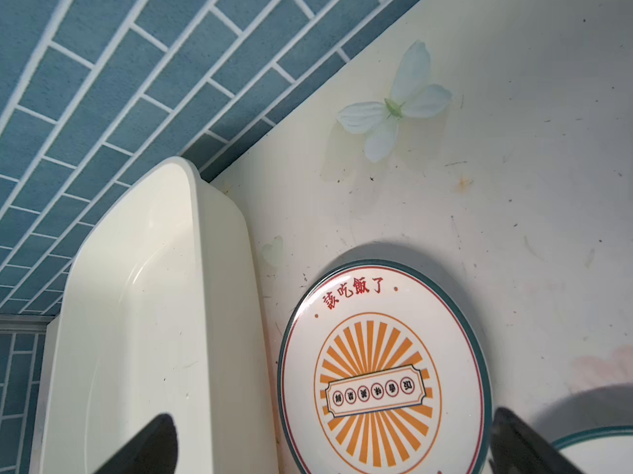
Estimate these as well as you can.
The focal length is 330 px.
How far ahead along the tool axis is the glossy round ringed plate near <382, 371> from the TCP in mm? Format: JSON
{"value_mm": 128}
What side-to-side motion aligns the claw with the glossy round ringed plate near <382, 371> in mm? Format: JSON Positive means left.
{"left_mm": -47}
